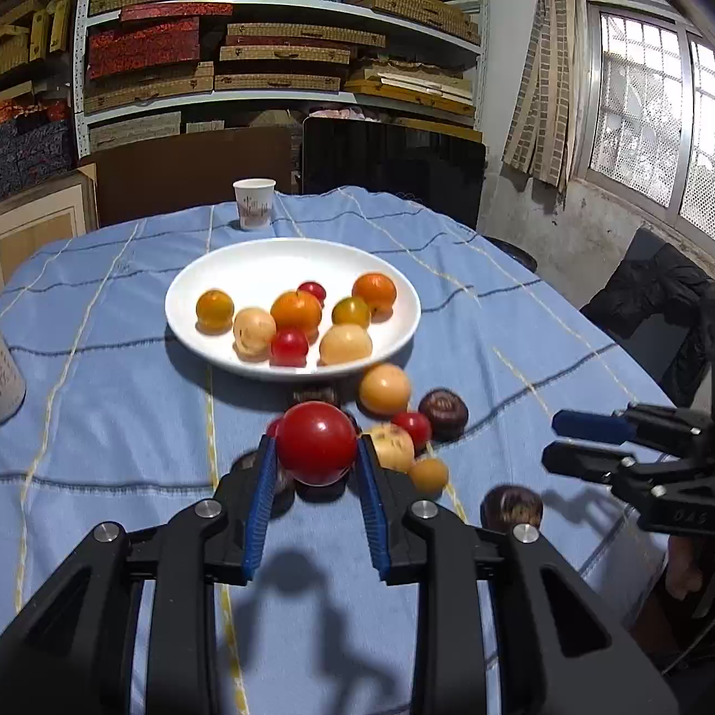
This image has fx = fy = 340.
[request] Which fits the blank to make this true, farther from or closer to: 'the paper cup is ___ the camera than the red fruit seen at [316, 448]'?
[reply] Farther from.
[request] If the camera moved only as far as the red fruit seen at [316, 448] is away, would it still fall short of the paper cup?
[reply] Yes.
